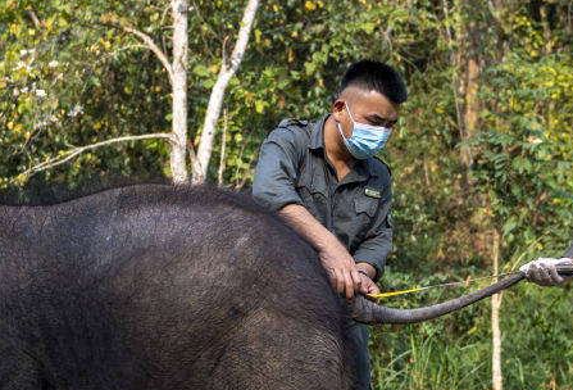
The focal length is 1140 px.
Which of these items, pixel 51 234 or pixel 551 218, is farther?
pixel 551 218

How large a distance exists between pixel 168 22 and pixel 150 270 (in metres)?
10.4

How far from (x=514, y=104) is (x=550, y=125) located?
3.40 ft

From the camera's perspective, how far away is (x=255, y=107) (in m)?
14.3

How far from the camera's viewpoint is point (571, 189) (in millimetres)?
12016

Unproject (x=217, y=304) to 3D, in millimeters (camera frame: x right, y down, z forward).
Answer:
(-266, 421, 4371)

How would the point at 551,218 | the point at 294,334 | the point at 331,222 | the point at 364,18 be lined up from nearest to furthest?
the point at 294,334, the point at 331,222, the point at 551,218, the point at 364,18

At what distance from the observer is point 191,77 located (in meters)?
15.2

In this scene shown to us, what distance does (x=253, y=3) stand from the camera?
40.9ft

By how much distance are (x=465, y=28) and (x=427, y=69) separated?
1.17 m

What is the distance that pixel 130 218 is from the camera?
15.1 ft

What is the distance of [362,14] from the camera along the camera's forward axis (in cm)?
1492

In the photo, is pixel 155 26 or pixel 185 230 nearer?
pixel 185 230

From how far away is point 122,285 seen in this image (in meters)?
4.46

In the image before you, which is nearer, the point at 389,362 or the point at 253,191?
the point at 253,191

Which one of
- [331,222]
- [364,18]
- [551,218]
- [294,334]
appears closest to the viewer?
[294,334]

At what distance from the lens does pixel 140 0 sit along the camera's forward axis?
1427cm

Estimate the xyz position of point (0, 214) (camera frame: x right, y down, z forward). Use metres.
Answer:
(-1.22, 0.08, 4.83)

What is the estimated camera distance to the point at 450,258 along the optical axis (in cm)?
1455

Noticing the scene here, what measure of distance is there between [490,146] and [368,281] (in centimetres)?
748

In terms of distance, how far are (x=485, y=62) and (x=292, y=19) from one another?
9.10 feet

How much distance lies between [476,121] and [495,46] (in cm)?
121

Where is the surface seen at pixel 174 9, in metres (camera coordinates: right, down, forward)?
(-1.22, -2.01, 12.60)
